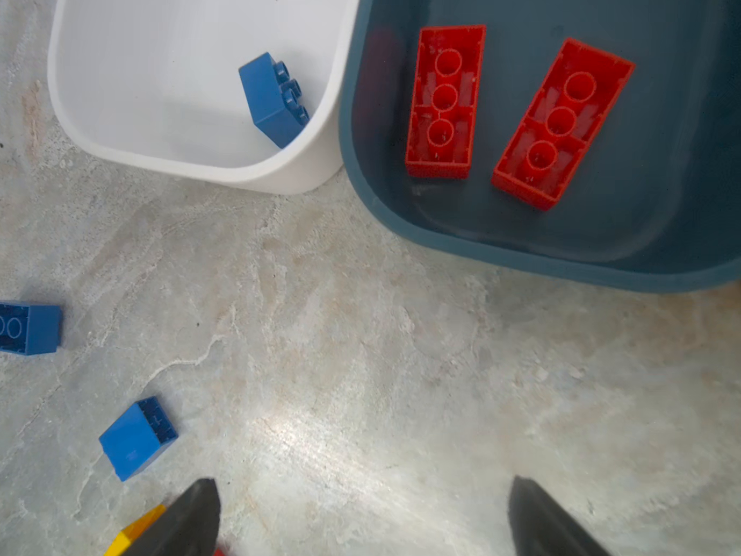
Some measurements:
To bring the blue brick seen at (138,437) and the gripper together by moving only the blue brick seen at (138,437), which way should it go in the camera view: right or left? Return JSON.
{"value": "right"}

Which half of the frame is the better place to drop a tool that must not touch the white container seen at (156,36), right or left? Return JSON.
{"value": "right"}

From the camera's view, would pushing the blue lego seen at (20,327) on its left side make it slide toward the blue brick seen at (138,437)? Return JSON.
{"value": "yes"}

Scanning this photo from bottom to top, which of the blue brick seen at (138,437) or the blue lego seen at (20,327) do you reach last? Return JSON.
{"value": "the blue lego"}

